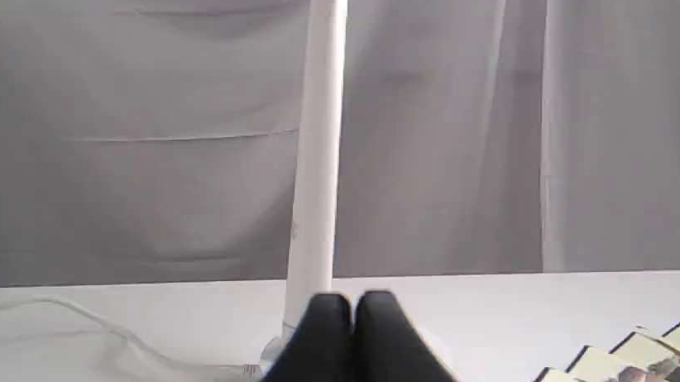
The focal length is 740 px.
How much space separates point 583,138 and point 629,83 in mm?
136

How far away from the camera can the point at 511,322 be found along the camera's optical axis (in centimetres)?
67.4

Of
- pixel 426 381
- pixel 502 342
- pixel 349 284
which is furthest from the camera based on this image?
pixel 349 284

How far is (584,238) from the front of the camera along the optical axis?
59.48 inches

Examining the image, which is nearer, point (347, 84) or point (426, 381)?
point (426, 381)

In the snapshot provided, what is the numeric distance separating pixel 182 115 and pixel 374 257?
1.617 ft

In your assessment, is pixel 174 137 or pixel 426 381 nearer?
pixel 426 381

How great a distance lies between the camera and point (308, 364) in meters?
0.09

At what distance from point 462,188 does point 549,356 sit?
0.93 meters

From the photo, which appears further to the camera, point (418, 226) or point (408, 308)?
point (418, 226)

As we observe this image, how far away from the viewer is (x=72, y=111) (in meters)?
1.52

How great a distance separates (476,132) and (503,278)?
2.522 feet

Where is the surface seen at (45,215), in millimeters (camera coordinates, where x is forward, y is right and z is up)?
(1561, -612, -50)

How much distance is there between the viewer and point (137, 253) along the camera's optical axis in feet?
5.18

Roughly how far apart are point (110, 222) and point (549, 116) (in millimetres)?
924

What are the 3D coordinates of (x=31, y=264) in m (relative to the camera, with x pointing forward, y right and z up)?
(1.582, -0.648, -0.153)

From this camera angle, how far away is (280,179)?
1553 millimetres

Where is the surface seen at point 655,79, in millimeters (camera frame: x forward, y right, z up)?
(1436, 609, 215)

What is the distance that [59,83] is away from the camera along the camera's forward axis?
1.51 meters

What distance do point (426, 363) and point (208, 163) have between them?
148.4 centimetres

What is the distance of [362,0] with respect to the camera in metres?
1.46

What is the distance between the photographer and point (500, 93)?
4.862 ft

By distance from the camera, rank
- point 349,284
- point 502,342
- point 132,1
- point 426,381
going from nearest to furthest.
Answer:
1. point 426,381
2. point 502,342
3. point 349,284
4. point 132,1
